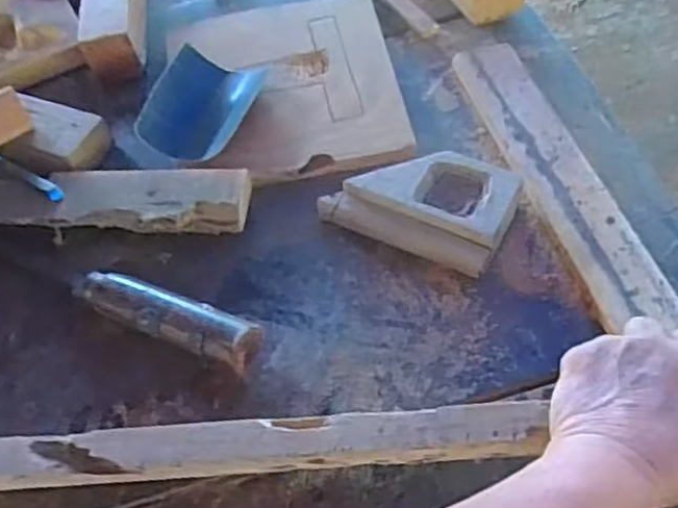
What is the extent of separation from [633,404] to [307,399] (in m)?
0.193

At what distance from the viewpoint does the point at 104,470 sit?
407 mm

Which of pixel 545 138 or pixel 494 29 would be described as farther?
pixel 494 29

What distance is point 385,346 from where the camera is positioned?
461mm

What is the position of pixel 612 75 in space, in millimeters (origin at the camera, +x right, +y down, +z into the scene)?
(643, -419, 1615)

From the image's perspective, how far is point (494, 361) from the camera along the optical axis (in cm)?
45.1

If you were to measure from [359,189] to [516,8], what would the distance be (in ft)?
0.813

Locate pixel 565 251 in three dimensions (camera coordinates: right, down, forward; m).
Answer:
(0.156, -0.002, 0.483)

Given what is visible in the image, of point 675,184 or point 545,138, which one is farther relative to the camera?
point 675,184

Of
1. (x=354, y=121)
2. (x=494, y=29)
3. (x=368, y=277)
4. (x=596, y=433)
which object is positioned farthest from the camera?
(x=494, y=29)

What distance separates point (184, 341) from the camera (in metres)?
0.441

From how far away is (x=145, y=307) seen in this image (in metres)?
0.458

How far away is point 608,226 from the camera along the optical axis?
483mm

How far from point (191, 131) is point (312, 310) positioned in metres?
0.184

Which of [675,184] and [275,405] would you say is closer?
[275,405]

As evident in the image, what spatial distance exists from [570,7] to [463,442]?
167.7cm

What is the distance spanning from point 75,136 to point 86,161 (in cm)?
2.1

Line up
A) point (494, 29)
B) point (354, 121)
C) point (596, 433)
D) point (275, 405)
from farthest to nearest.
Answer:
point (494, 29), point (354, 121), point (275, 405), point (596, 433)

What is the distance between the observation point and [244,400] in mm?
449

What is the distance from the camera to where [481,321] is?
0.465m

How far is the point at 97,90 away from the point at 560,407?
0.471 m

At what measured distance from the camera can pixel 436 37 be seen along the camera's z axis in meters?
0.622

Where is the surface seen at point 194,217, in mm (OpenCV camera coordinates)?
(-101, -26, 503)
